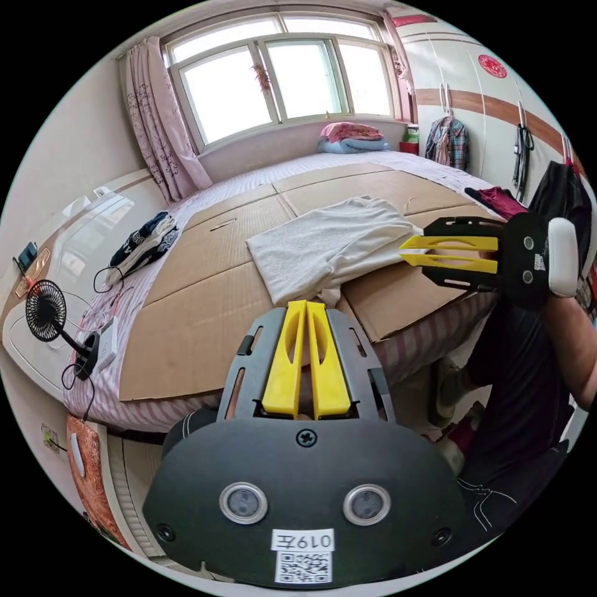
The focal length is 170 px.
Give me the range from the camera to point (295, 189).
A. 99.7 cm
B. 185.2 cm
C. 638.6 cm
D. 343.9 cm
A
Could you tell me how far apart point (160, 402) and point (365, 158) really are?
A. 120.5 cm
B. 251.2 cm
B
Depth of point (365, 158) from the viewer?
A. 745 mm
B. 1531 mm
B
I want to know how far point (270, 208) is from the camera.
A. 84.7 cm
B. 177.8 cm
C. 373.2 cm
A
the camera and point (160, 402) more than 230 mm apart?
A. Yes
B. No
A
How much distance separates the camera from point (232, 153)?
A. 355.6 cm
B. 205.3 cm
B
